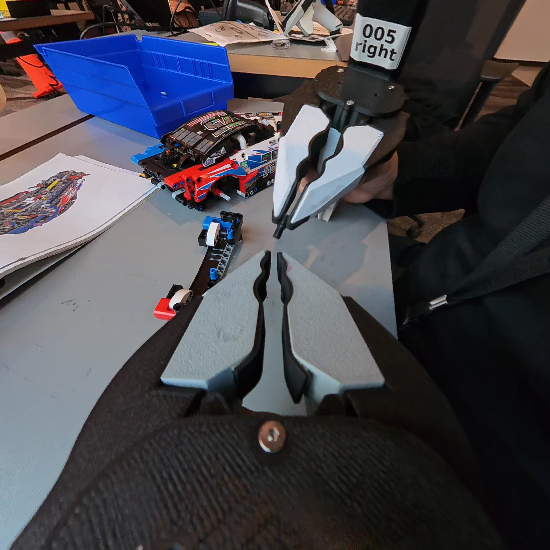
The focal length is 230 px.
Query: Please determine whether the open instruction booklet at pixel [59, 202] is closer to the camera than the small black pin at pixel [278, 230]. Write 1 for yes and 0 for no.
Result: 0
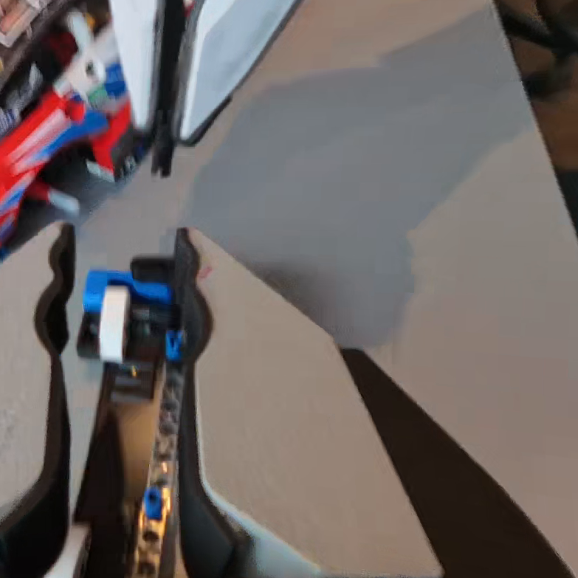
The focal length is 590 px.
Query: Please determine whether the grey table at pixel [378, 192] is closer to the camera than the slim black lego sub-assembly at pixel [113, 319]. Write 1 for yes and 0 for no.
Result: 0
